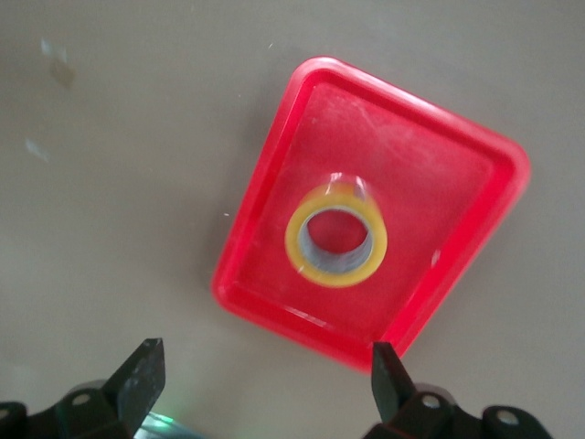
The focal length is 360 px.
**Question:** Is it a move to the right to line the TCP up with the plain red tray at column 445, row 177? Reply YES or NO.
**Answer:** YES

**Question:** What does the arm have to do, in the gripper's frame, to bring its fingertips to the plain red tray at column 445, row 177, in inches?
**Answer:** 7.1 in right / 3.2 in up / 9.4 in forward

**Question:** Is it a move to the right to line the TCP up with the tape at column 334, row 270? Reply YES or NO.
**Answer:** YES

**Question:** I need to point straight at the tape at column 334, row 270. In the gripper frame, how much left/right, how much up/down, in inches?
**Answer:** 2.3 in right / 1.0 in down

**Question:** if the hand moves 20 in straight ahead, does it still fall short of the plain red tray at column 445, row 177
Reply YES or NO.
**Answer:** NO

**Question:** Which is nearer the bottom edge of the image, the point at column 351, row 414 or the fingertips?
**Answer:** the point at column 351, row 414

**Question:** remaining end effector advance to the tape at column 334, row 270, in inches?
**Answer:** 9.7 in

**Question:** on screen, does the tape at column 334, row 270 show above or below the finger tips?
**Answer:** above

